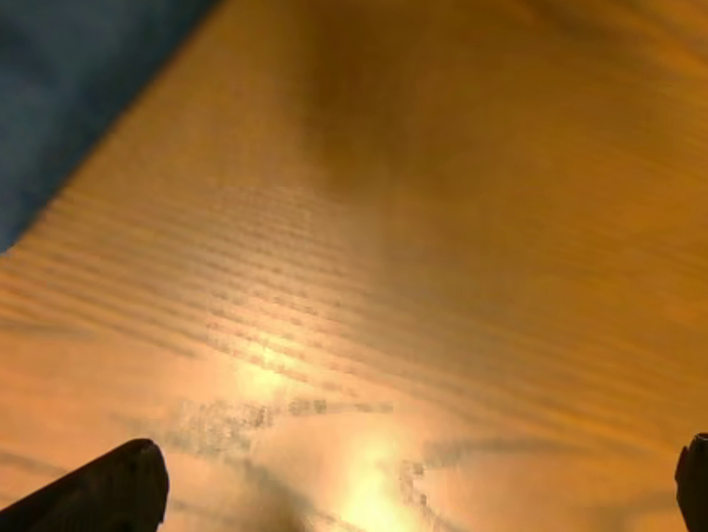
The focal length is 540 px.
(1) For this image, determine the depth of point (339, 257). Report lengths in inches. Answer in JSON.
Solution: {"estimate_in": 9.6}
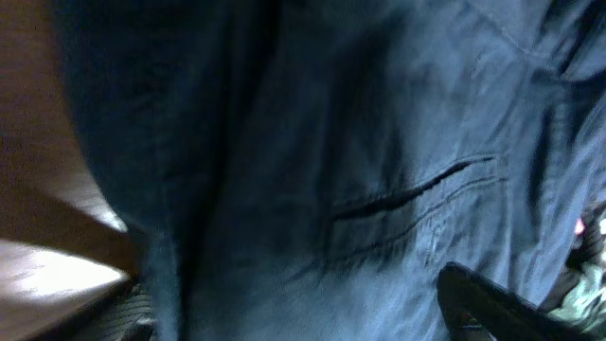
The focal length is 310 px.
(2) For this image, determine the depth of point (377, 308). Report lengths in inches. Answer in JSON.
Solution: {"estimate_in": 6.2}
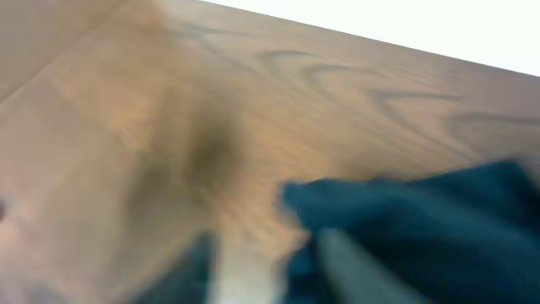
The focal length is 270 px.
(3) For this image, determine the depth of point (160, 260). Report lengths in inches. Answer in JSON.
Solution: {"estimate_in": 13.0}
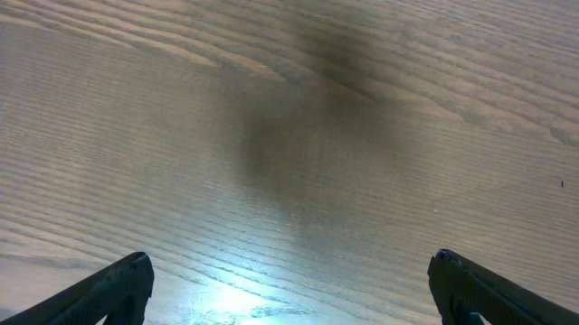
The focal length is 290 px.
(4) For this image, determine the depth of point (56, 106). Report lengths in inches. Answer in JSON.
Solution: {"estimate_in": 10.0}
